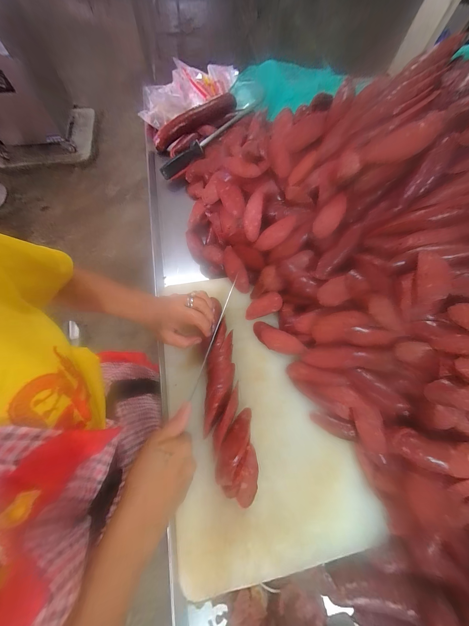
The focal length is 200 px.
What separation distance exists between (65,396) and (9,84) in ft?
6.773

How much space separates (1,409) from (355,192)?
462mm

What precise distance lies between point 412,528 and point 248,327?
13.53 inches

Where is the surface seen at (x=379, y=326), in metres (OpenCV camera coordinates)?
(0.213, 0.020, 0.293)

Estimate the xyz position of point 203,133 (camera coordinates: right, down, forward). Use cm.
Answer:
(-8.5, -49.4, 54.9)

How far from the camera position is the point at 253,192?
37.7 centimetres

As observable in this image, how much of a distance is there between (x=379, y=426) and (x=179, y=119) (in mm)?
790

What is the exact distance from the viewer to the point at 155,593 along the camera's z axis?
83.8 cm

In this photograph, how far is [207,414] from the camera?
0.290m

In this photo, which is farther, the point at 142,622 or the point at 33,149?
the point at 33,149

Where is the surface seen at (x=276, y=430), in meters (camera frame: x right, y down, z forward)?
(0.064, 0.178, 0.301)

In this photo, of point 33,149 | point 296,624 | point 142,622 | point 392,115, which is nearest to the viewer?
point 296,624

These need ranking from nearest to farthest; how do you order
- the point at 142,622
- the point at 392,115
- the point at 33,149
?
the point at 392,115 → the point at 142,622 → the point at 33,149

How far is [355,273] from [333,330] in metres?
0.095

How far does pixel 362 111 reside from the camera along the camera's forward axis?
0.309 metres

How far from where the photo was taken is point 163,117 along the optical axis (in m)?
0.537

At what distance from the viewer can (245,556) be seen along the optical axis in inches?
10.32

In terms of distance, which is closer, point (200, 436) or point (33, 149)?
point (200, 436)

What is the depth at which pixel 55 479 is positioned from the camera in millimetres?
158

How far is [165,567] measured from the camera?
84.9cm

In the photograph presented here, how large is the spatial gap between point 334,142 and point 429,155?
0.135m

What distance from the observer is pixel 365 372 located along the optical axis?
292 mm
